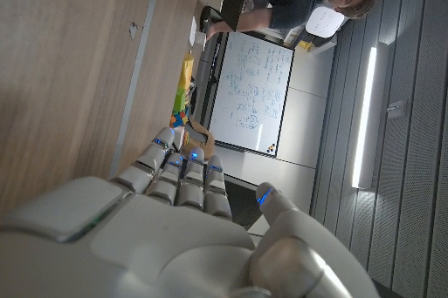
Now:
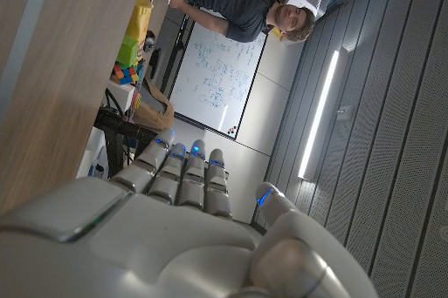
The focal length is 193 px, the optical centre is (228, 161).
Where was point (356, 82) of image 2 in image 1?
[405, 74]
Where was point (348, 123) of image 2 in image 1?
[403, 120]
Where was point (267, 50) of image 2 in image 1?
[296, 64]
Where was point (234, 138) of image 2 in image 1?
[274, 156]
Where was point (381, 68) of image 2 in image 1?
[433, 53]
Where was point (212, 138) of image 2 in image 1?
[252, 158]
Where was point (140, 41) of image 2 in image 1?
[186, 88]
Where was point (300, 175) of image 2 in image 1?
[354, 185]
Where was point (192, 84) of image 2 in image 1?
[227, 111]
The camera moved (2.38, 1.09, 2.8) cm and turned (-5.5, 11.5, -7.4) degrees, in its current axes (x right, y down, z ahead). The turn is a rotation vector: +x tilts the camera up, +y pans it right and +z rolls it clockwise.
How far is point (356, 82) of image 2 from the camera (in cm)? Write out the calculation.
In image 1: (405, 74)
Lens distortion: small, but non-square pixels can throw off triangulation
Depth by eye ~ 170.0 cm
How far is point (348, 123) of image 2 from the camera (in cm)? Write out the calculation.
In image 1: (403, 120)
Lens distortion: small
Corrected for the turn = (403, 120) rotated by (5.5, -11.5, 7.4) degrees = (349, 125)
Shift in y = 125 - 123 = 2 px, too small to triangulate
Depth by eye ~ 165.3 cm
